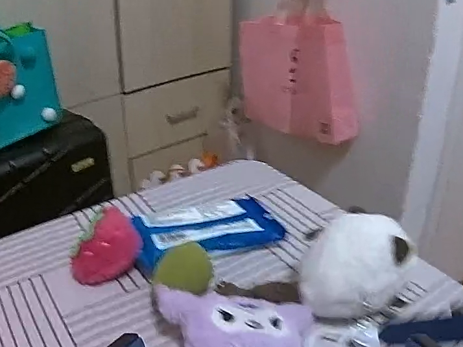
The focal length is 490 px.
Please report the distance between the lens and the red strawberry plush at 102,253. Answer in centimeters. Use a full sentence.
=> From the lens, the red strawberry plush at 102,253 is about 35.7 cm away.
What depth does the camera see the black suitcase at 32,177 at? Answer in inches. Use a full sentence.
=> The depth of the black suitcase at 32,177 is 33.5 in.
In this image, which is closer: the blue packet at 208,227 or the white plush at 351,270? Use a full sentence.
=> Looking at the blue packet at 208,227 and the white plush at 351,270, the camera sits closer to the white plush.
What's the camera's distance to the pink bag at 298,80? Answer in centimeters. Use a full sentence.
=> The estimated depth of the pink bag at 298,80 from the camera is 104.3 cm.
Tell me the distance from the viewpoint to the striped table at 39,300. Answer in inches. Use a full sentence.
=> In this image, the depth of the striped table at 39,300 is roughly 13.7 in.
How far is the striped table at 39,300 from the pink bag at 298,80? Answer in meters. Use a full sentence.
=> The distance of the striped table at 39,300 from the pink bag at 298,80 is about 0.831 m.
